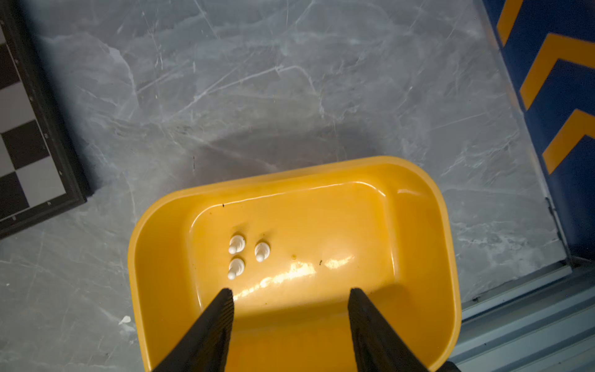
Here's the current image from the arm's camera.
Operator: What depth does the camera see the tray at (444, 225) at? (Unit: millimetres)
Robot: 158 millimetres
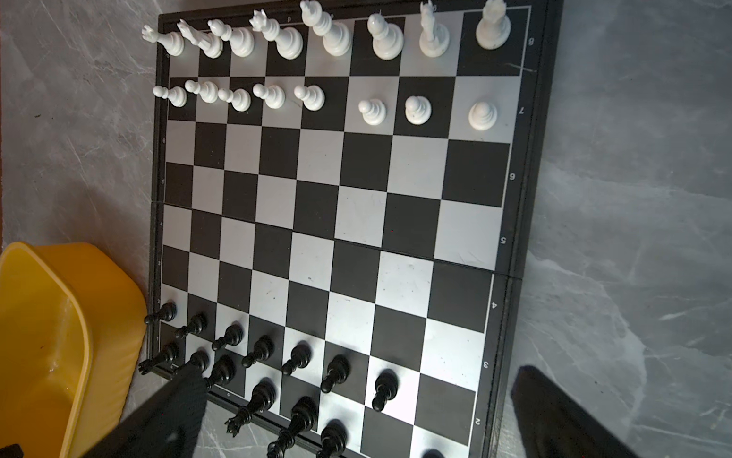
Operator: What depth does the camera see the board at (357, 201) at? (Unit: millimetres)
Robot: 221 millimetres
